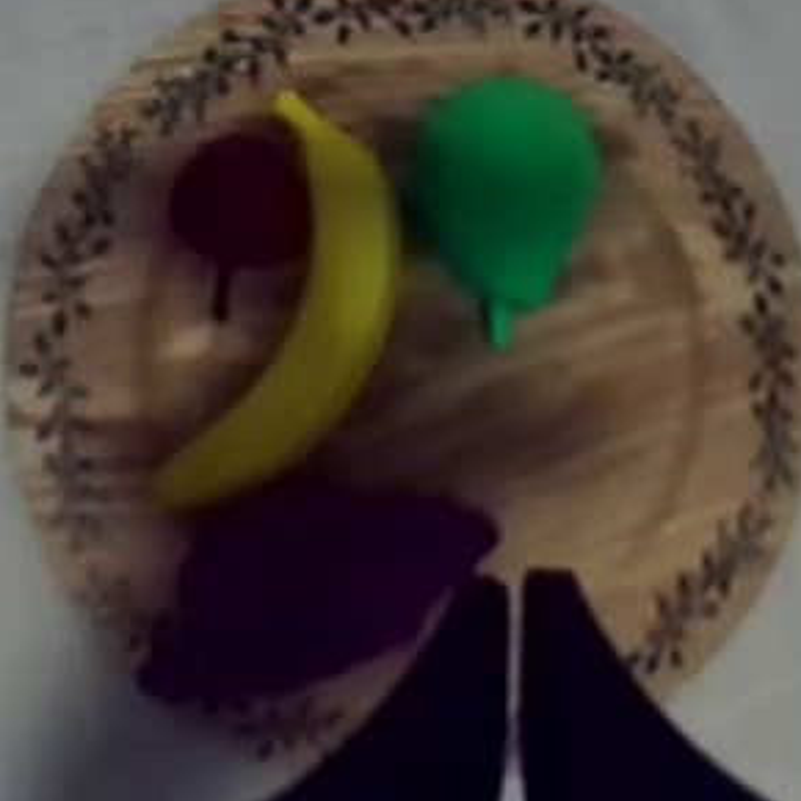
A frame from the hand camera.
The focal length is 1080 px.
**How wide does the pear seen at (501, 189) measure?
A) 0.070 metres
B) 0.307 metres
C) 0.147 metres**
A

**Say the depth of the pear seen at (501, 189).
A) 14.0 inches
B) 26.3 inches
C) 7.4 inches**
A

